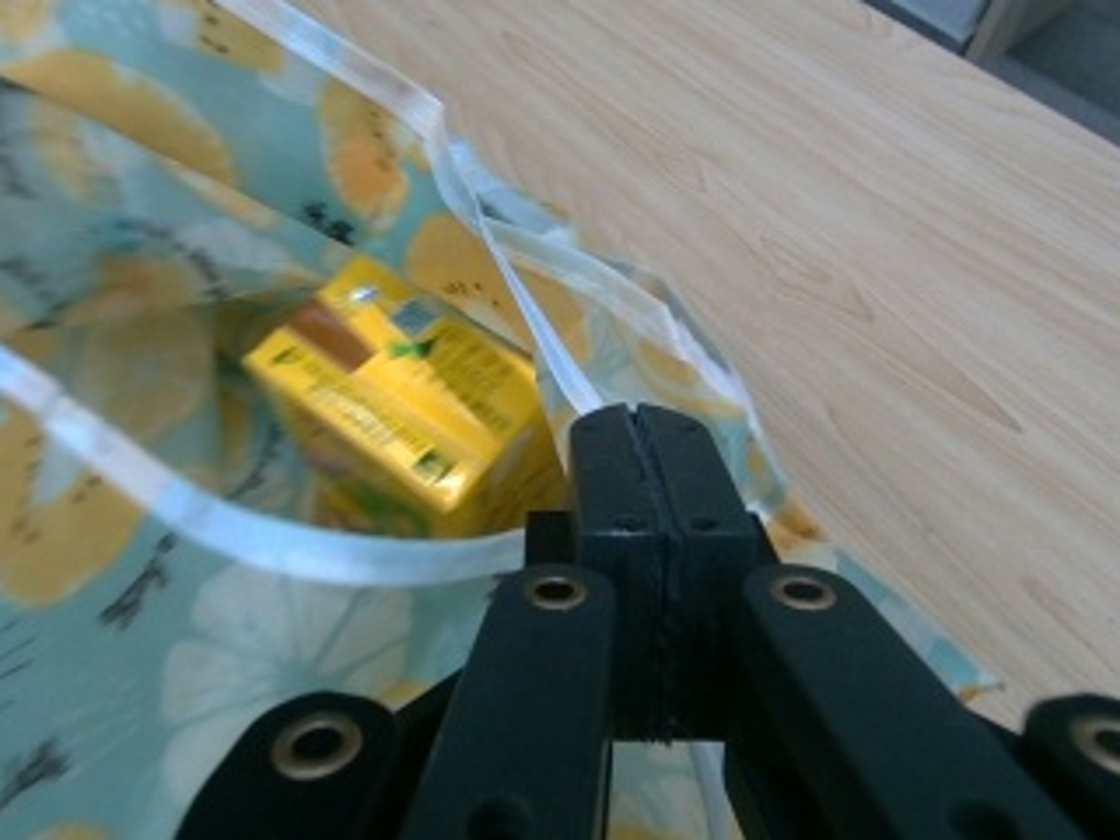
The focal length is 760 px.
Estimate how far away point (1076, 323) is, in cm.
32.1
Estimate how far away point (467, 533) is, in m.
0.171
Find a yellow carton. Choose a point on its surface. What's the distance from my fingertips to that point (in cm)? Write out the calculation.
Where the fingertips would meet: pixel (625, 478), depth ≈ 11.2 cm
Yellow carton: pixel (404, 393), depth ≈ 16.7 cm
Forward = object depth − fingertip depth = 16.7 − 11.2 = 5.5 cm
Right of the fingertips ≈ -4.4 cm
Down from the fingertips ≈ -1.4 cm
Distance = √(forward² + right² + down²) = √(5.5² + (-4.4)² + (-1.4)²) = 7.2 cm
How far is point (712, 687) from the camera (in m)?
0.083
